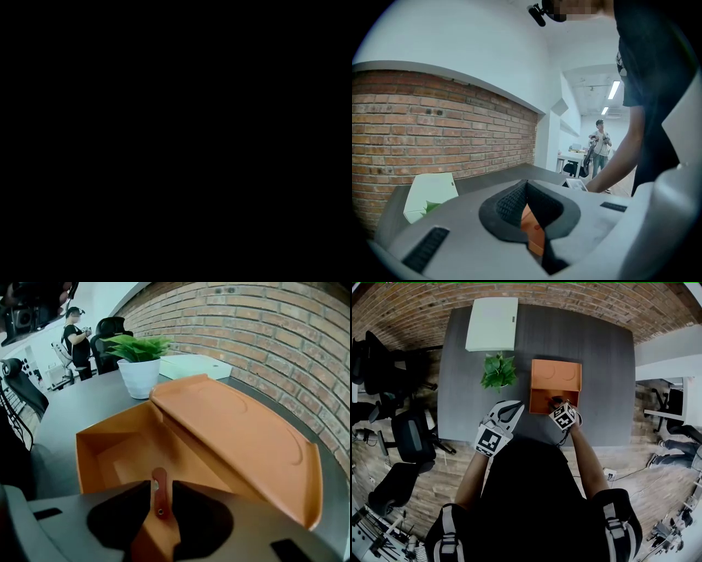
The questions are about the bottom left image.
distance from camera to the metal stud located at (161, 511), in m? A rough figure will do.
0.10

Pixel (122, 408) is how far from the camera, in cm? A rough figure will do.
24

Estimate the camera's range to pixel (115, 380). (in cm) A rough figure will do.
39

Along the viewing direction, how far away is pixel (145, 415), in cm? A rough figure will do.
17

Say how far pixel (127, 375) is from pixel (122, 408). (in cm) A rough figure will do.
8

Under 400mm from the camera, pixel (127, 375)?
Yep

